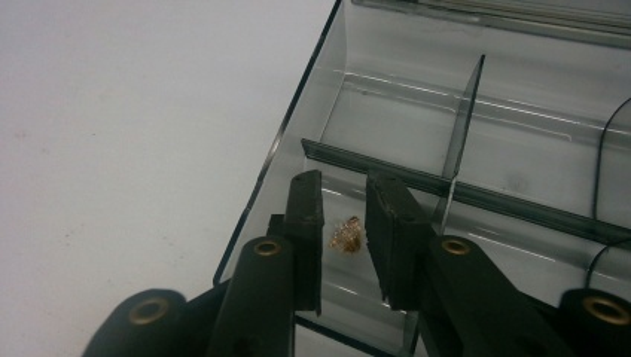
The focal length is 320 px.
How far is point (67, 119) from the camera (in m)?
0.187
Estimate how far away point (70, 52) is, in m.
0.208
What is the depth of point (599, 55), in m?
0.151
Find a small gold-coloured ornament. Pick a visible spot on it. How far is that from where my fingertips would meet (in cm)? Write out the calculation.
Where the fingertips would meet: pixel (340, 197), depth ≈ 11.2 cm
Small gold-coloured ornament: pixel (351, 225), depth ≈ 13.2 cm
Forward = object depth - fingertip depth = 13.2 - 11.2 = 2.0 cm
Right of the fingertips ≈ 0.6 cm
Down from the fingertips ≈ 1.3 cm
Total distance = sqrt(forward^2 + right^2 + down^2) = sqrt(2.0^2 + 0.6^2 + 1.3^2) = 2.5 cm
